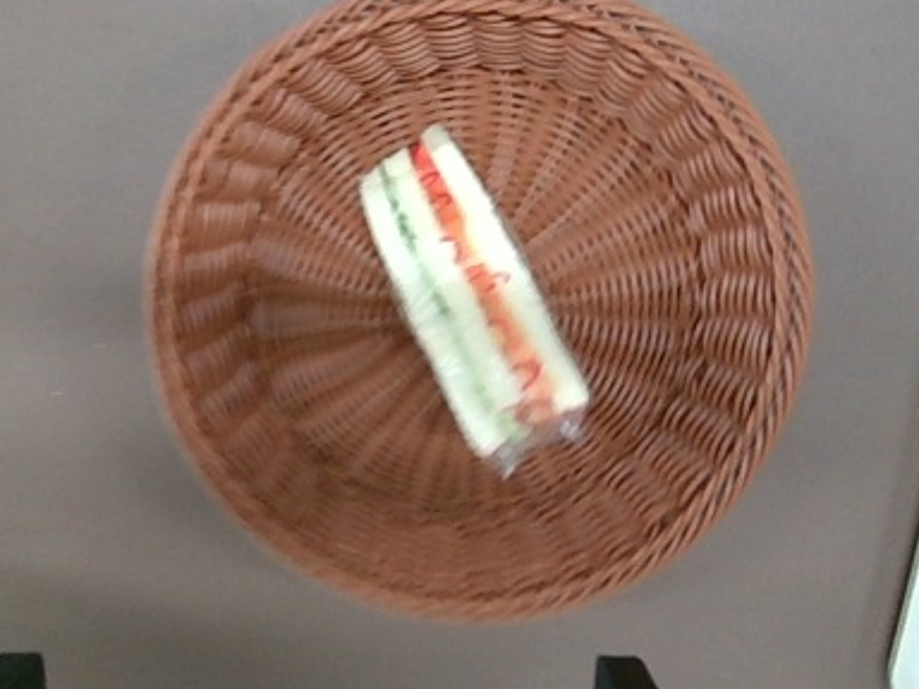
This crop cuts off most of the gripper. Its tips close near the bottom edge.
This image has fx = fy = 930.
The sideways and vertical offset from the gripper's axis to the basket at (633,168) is 124 mm right and 100 mm up.
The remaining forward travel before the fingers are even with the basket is 288 mm.
